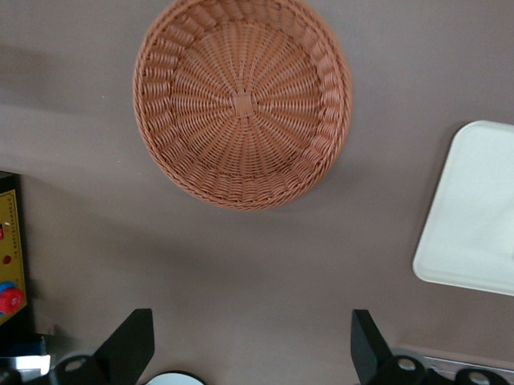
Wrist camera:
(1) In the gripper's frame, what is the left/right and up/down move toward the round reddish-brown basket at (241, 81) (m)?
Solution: Left by 0.04 metres and up by 0.18 metres
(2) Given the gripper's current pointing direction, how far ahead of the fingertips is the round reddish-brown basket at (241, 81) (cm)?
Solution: Approximately 35 centimetres
